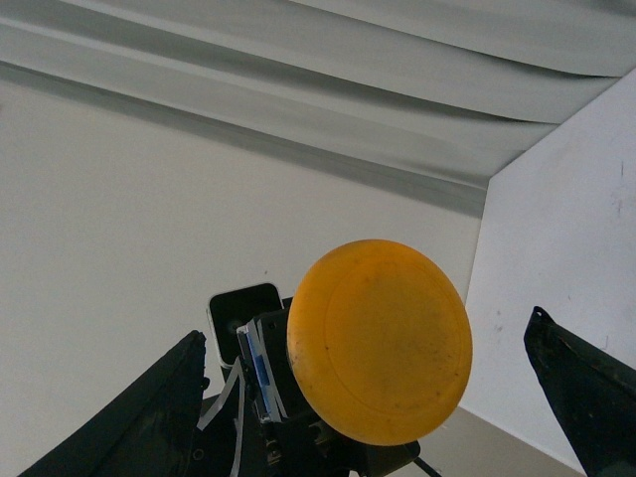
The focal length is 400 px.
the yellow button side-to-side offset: 4 millimetres right
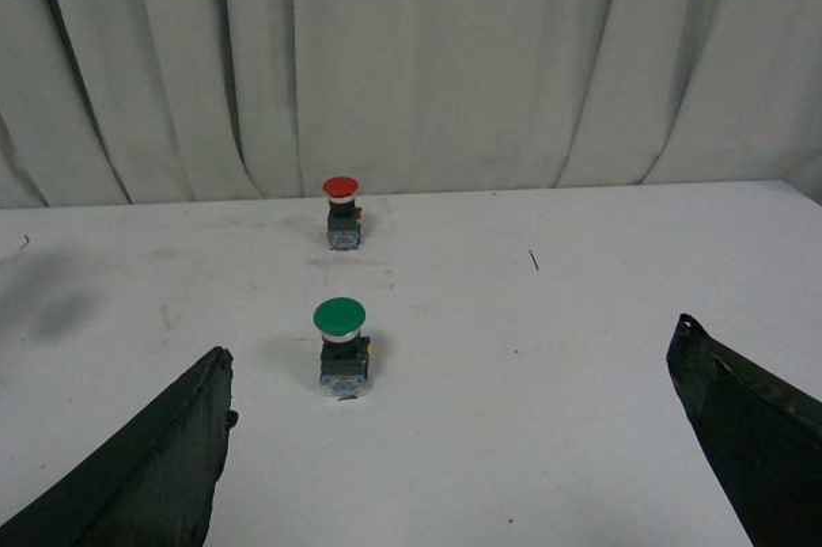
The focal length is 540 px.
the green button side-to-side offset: 43 millimetres left
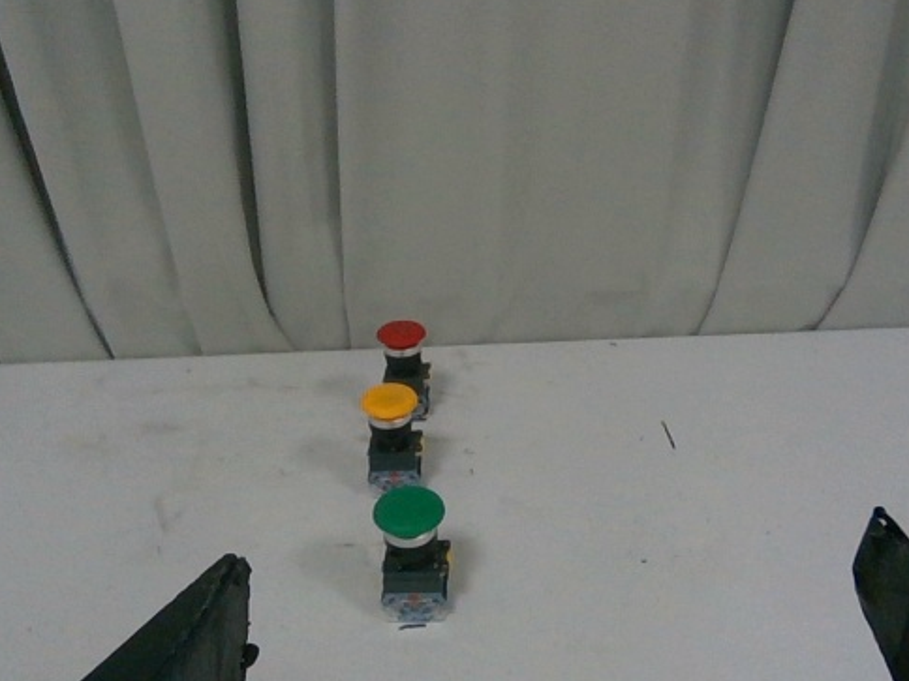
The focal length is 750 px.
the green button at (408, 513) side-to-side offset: 39 millimetres left
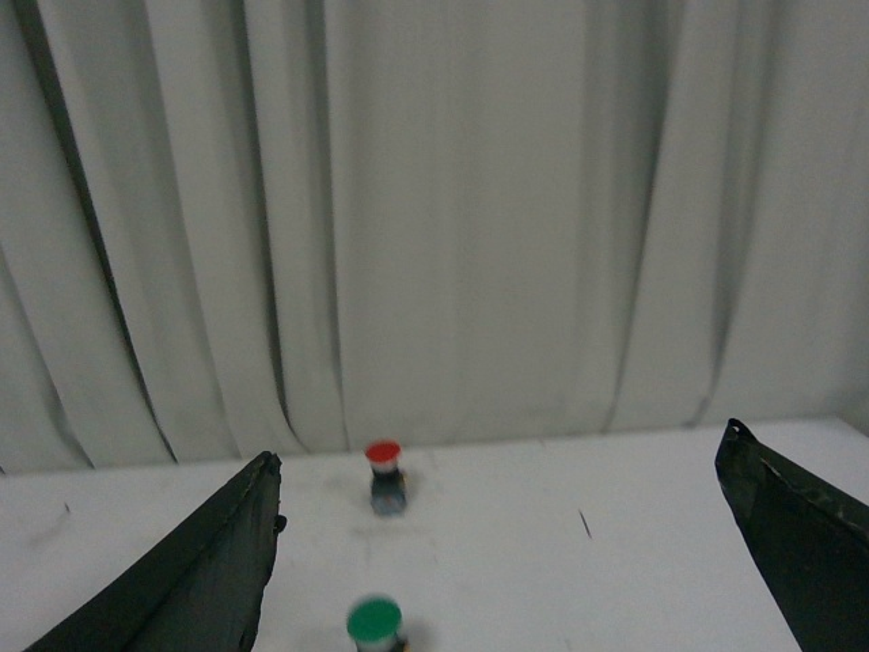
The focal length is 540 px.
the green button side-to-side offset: 49 millimetres left
